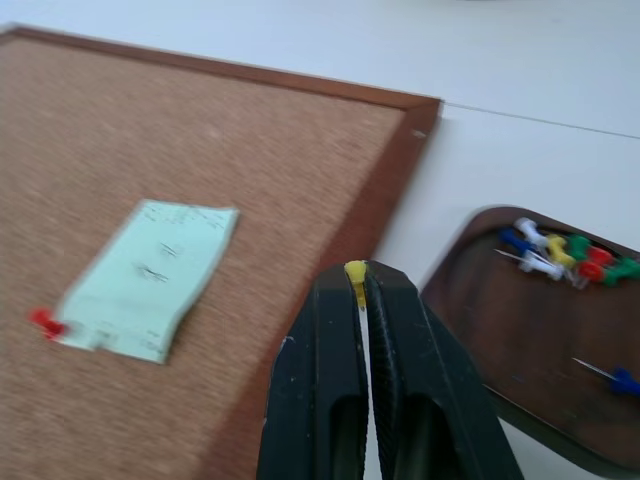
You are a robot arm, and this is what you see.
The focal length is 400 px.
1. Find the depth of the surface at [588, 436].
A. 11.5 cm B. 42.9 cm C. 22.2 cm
A. 11.5 cm
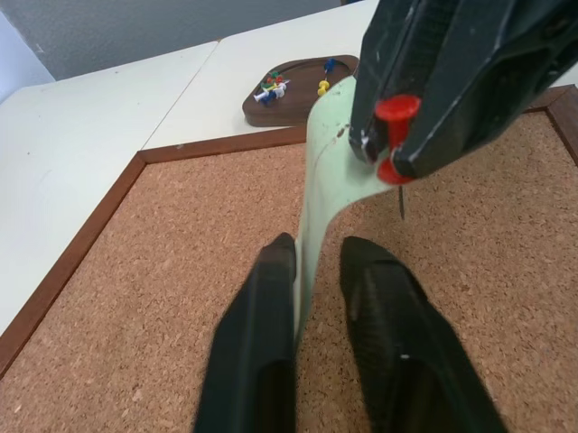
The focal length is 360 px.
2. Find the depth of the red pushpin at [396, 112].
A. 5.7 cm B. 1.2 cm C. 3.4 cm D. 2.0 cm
A. 5.7 cm
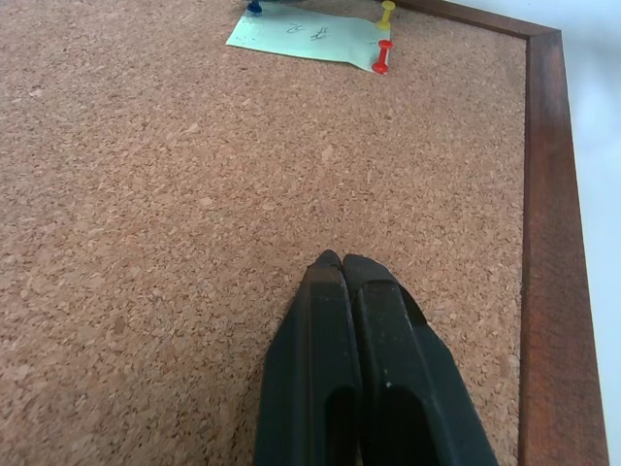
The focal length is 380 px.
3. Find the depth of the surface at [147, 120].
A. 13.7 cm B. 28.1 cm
A. 13.7 cm
